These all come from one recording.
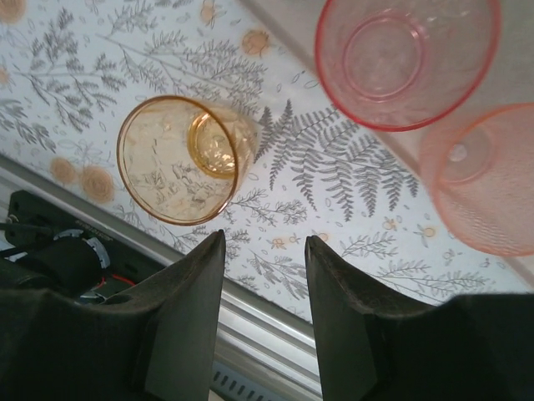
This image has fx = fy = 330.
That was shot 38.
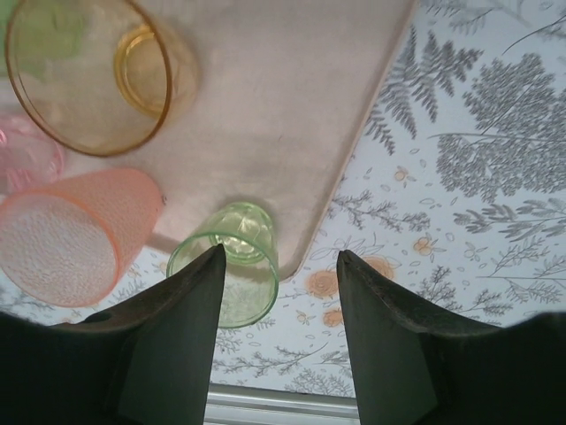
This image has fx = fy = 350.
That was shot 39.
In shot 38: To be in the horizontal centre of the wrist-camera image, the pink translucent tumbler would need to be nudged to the left.
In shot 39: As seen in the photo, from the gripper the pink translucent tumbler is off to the left.
